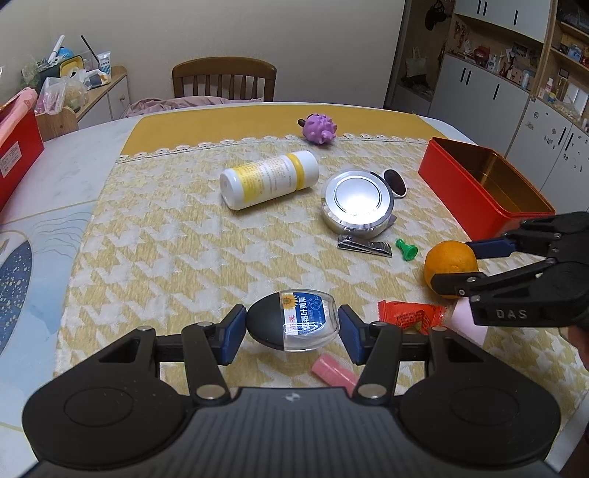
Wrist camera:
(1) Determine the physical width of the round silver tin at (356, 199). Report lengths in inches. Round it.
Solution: 3 inches
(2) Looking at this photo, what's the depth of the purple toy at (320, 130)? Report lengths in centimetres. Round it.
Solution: 39 centimetres
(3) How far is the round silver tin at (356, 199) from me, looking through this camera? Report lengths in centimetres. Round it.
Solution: 27 centimetres
